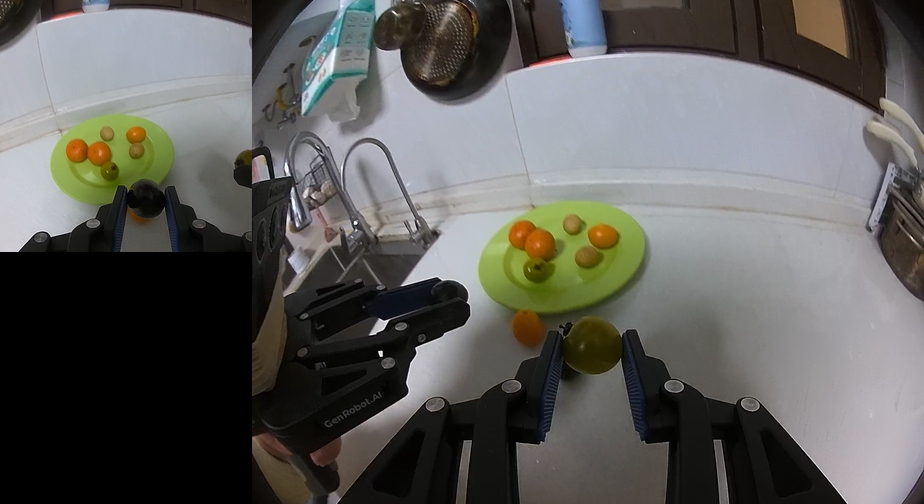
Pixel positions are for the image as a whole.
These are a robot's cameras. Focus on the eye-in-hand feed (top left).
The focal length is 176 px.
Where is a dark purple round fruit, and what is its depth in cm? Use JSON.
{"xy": [146, 202], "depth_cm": 10.5}
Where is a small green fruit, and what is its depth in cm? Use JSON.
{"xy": [109, 171], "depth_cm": 25.2}
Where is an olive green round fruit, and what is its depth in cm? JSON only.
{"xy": [248, 158], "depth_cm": 13.9}
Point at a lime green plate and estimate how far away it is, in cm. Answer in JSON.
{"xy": [159, 135], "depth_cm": 33.0}
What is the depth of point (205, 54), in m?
0.423
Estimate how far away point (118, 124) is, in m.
0.362
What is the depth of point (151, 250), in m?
0.191
